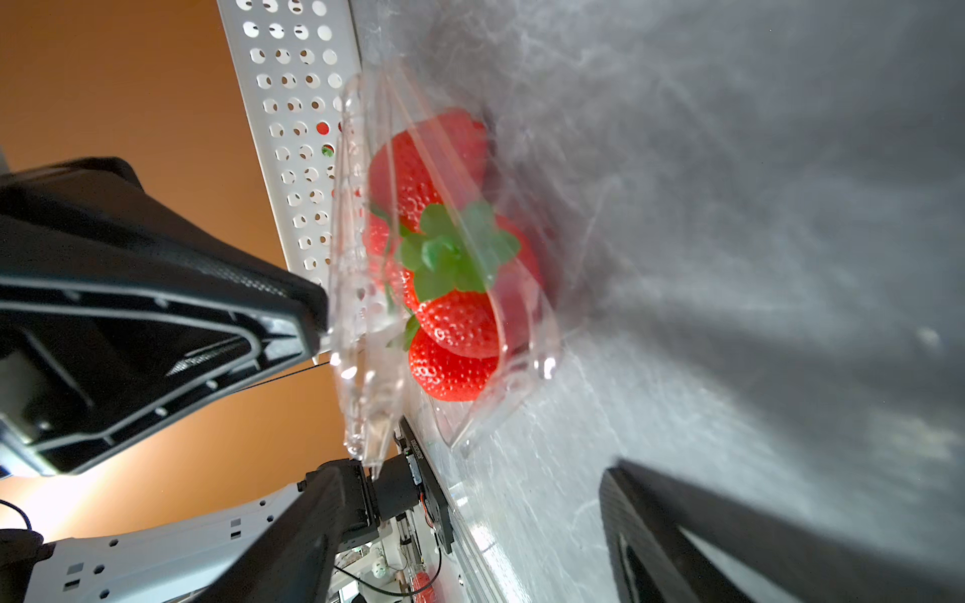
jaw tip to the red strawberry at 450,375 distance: 3.0 centimeters
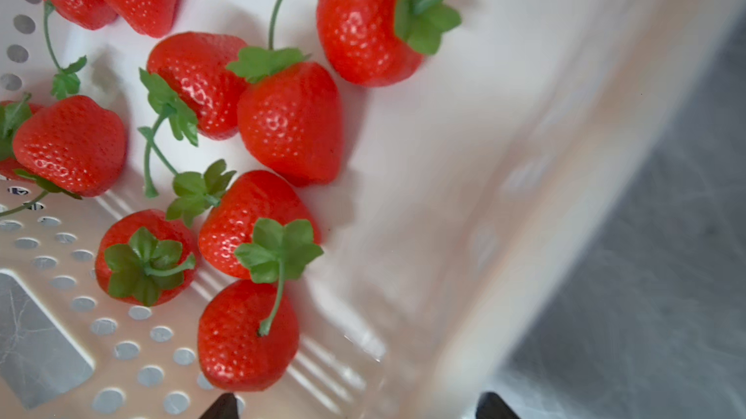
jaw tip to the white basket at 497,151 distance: 8.8 centimeters
